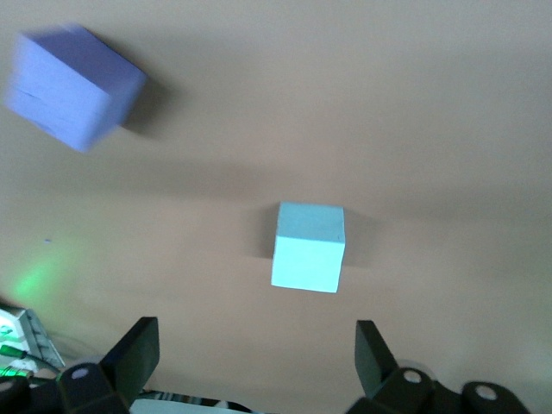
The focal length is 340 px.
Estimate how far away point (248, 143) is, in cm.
29.8
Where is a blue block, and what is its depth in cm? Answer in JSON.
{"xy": [75, 88], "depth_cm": 22.6}
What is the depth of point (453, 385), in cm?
47.1
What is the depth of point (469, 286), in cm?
36.3
